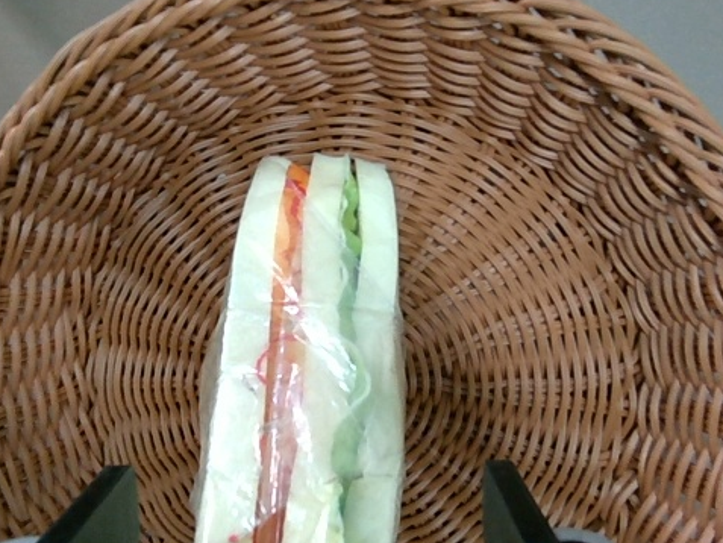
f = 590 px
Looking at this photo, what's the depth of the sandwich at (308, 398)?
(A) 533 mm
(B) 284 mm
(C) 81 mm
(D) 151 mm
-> (D) 151 mm
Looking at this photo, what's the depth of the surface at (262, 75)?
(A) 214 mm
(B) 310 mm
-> (A) 214 mm
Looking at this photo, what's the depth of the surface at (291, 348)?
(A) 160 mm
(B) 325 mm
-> (A) 160 mm
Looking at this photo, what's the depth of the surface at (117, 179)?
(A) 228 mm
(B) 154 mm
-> (A) 228 mm
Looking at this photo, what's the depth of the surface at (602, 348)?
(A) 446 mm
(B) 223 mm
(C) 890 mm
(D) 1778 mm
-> (B) 223 mm
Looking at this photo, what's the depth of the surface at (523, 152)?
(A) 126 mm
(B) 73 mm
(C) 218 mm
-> (C) 218 mm
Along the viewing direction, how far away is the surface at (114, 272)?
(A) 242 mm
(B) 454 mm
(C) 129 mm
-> (A) 242 mm
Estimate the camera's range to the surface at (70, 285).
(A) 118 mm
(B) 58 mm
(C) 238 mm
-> (C) 238 mm
